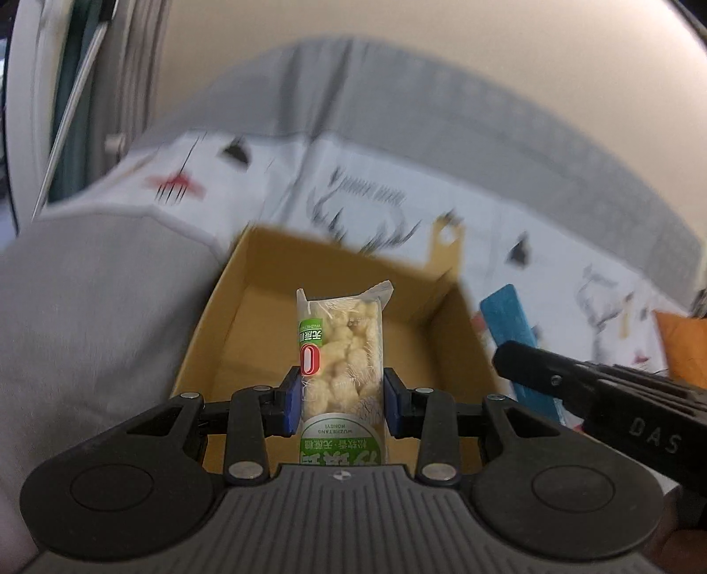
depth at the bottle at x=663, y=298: not in the image
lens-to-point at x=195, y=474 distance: 6 centimeters
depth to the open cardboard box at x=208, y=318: 26 centimeters
